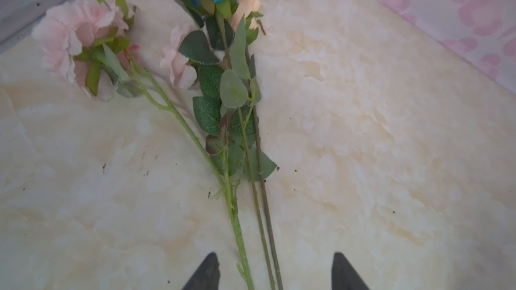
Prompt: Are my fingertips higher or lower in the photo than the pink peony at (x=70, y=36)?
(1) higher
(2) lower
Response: 2

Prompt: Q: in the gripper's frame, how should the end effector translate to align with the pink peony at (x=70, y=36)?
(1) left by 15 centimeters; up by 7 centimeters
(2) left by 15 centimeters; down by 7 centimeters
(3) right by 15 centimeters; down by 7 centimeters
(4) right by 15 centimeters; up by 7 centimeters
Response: 1

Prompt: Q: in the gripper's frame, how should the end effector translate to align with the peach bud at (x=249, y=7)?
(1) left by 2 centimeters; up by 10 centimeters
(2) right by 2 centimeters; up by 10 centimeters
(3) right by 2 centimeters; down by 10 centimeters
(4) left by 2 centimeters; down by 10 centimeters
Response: 1

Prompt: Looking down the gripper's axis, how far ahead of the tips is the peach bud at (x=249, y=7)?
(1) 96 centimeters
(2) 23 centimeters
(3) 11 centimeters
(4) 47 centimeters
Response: 2

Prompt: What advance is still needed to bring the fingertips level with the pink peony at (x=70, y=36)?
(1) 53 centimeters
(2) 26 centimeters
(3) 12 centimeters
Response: 3

